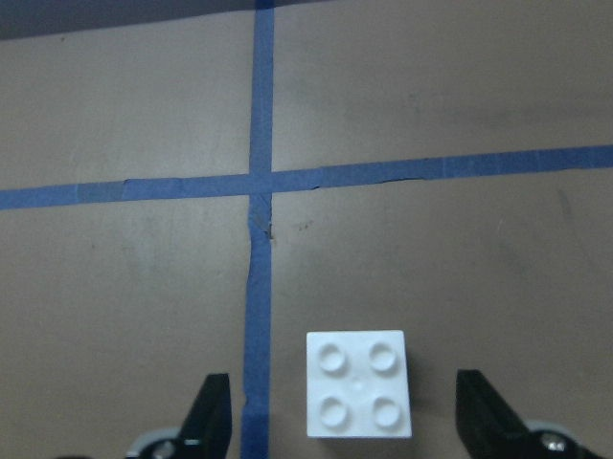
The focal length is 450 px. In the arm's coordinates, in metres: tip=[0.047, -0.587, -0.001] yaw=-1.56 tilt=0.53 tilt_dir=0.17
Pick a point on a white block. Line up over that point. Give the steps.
White block: at (356, 368)
Spot straight below the gripper: (341, 389)
Gap right in the picture ≈ 0.006 m
Gap up in the picture ≈ 0.005 m
Picture right, in the arm's axes = (cos(yaw), sin(yaw)) = (cos(-1.56), sin(-1.56)) = (0.011, -1.000)
Picture up, in the arm's axes = (-sin(yaw), cos(yaw)) = (1.000, 0.011)
Move = gap right × picture right + gap up × picture up = 0.006 × (0.011, -1.000) + 0.005 × (1.000, 0.011) = (0.005, -0.006) m
Goal = tip + move = (0.047, -0.587) + (0.005, -0.006) = (0.052, -0.593) m
Length of the move = √(0.005² + (-0.006)²) = 0.008 m
Already lined up (within 0.02 m)? 0.008 < 0.02, so yes
